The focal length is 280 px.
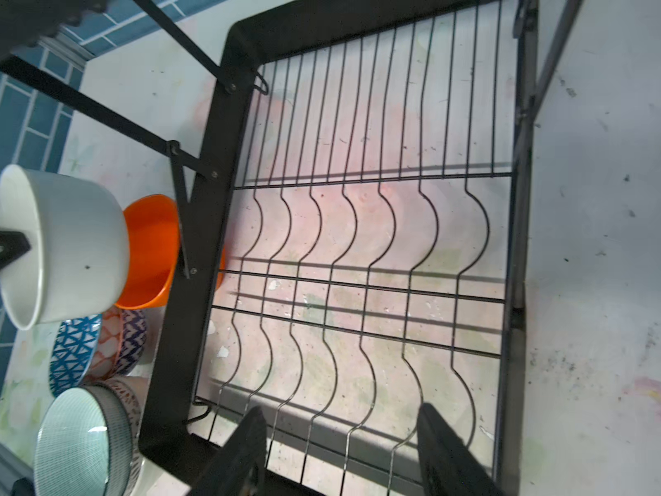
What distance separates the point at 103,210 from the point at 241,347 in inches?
6.86

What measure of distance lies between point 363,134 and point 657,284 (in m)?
0.249

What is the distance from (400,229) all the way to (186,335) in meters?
0.232

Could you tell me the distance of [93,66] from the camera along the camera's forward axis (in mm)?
640

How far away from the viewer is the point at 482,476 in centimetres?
6.2

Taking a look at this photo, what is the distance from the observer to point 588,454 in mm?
177

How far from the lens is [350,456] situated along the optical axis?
0.766 feet

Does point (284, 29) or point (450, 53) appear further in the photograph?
point (284, 29)

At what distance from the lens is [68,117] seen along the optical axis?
0.615 meters

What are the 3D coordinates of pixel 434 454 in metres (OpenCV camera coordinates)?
(0.029, 0.053, 0.075)

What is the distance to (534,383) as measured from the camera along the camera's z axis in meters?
0.196

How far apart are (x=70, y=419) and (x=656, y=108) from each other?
0.569 meters

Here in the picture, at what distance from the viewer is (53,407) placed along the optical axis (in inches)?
10.68

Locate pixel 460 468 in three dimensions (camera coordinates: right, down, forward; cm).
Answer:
(3.1, 4.9, 6.4)

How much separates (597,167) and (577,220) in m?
0.040

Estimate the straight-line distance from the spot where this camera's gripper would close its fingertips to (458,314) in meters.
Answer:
0.162

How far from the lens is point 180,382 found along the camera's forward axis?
0.278m

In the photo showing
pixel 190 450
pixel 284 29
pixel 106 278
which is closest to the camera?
pixel 106 278

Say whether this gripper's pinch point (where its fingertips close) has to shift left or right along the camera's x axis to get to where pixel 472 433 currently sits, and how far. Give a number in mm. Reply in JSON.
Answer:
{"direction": "right", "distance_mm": 105}

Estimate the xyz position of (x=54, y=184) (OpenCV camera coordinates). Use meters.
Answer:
(-0.214, -0.046, 0.222)

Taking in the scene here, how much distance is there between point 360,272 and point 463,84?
0.183 metres

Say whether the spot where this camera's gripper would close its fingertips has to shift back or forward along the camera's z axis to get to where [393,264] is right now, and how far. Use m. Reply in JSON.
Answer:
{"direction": "forward", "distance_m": 0.153}

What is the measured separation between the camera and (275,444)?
0.266m

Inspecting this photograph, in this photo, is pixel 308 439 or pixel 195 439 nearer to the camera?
pixel 308 439

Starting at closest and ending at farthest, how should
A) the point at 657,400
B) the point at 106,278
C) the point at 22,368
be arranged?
the point at 657,400 < the point at 106,278 < the point at 22,368

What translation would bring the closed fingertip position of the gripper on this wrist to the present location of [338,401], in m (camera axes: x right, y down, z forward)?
(0.005, 0.075, 0.153)

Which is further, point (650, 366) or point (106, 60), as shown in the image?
point (106, 60)
